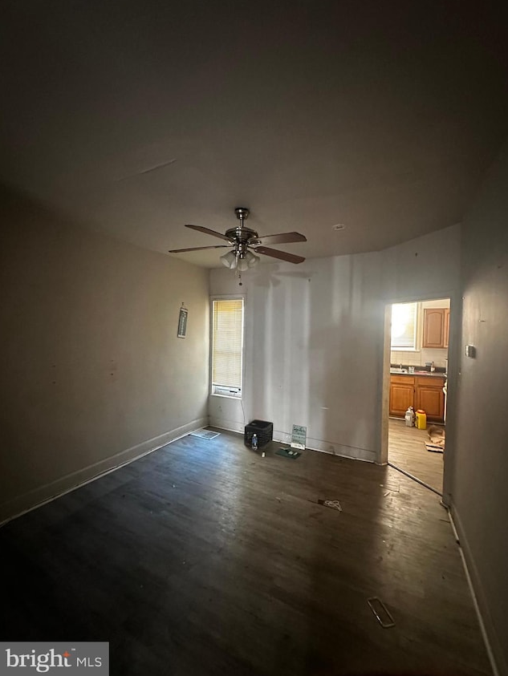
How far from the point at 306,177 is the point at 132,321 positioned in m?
2.68

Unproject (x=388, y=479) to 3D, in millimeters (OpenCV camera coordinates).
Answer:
(1554, 1638, 3234)

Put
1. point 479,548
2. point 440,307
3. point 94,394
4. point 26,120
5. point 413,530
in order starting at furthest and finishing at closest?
point 440,307, point 94,394, point 413,530, point 479,548, point 26,120

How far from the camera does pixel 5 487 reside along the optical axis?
2.42 metres

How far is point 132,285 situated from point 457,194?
3.40 meters

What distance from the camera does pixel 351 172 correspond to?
1797 millimetres

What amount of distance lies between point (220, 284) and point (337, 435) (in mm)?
2969

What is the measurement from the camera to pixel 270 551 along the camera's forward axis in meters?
2.14

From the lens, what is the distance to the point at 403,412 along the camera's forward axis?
522 cm

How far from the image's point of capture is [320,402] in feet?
13.0

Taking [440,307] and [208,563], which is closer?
[208,563]

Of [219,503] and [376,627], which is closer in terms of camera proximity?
[376,627]

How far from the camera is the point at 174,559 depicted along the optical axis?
81.3 inches

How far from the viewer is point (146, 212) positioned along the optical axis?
8.23 feet

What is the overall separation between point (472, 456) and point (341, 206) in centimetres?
216

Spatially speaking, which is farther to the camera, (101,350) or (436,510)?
(101,350)

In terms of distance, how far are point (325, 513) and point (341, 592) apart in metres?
0.79

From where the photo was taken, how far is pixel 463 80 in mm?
1138

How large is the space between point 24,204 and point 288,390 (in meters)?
3.67

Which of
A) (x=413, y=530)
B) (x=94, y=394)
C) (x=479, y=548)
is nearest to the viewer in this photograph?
(x=479, y=548)

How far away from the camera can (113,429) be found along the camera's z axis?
3.37 meters

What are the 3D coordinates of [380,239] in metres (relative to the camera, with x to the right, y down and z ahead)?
(1.41, -1.10, 3.09)

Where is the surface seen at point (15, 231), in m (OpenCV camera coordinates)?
(-2.06, -0.92, 2.40)
